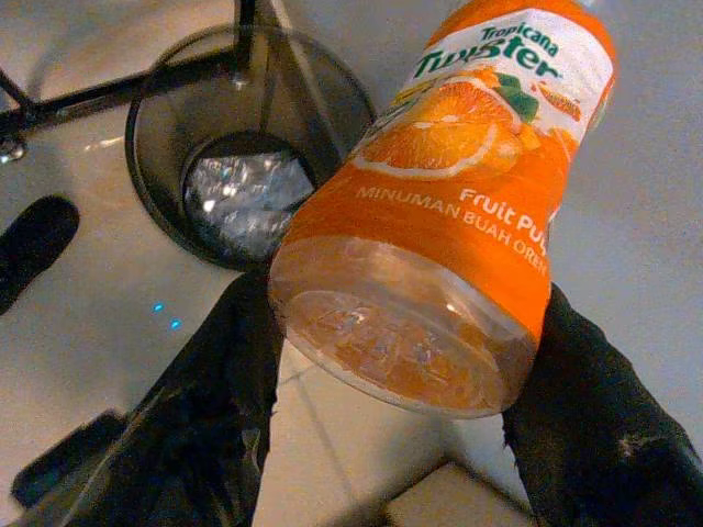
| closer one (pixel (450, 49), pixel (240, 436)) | pixel (240, 436) |
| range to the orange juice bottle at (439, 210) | 6.8 cm |
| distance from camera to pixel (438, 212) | 6.8 cm |
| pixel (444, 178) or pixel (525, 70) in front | pixel (444, 178) |
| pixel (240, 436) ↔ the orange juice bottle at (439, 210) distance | 4.5 cm |
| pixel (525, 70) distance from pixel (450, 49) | 2.1 cm |
